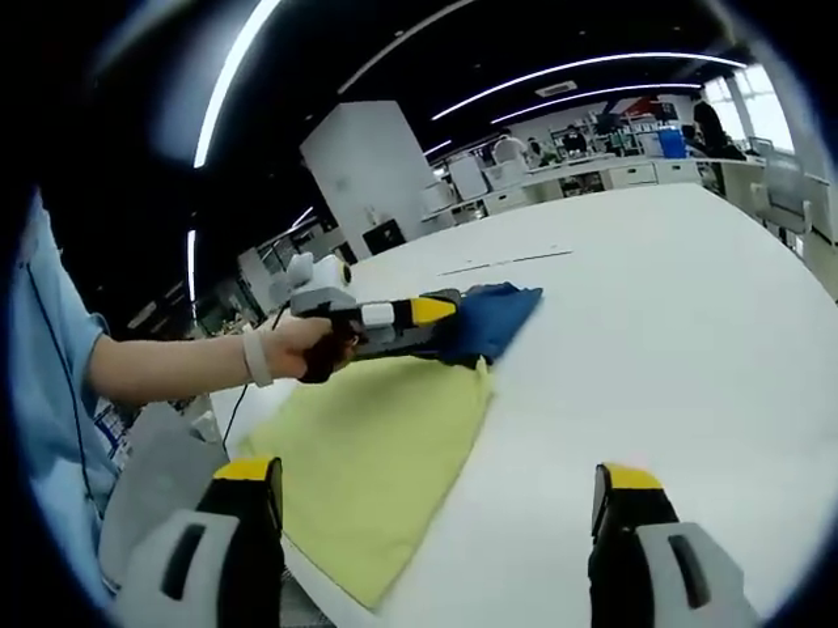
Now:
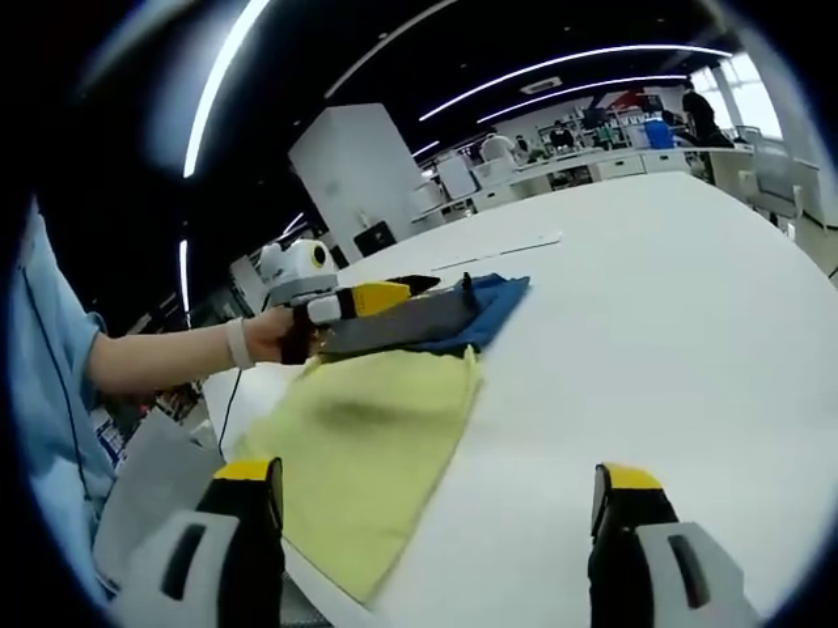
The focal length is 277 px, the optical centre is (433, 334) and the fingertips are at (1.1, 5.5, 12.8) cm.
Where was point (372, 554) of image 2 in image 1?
[381, 561]
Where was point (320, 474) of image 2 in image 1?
[327, 479]
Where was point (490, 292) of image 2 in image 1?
[502, 301]
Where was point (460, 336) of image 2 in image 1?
[471, 346]
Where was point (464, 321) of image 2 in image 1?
[475, 330]
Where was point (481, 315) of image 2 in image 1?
[493, 325]
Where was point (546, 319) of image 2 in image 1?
[558, 333]
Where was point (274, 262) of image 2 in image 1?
[301, 273]
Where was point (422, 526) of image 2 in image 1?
[430, 534]
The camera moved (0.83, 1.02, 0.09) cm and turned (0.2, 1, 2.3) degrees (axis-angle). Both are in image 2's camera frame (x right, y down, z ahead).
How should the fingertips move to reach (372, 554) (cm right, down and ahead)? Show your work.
In image 1: (381, 561)
Lens distortion: too large to triangulate
Depth by eye ≈ 13.5 cm
Right of the camera ≈ -3.9 cm
Down from the camera ≈ 14.3 cm
Offset = (right, down, depth) - fingertips = (-3.9, 14.3, 13.5) - (1.1, 5.5, 12.8) = (-5.0, 8.8, 0.7) cm
Between the fingers? no
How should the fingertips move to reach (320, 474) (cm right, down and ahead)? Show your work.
In image 1: (327, 479)
Lens distortion: too large to triangulate
Depth by eye ≈ 22.1 cm
Right of the camera ≈ -10.7 cm
Down from the camera ≈ 13.2 cm
Offset = (right, down, depth) - fingertips = (-10.7, 13.2, 22.1) - (1.1, 5.5, 12.8) = (-11.8, 7.7, 9.3) cm
Between the fingers? no
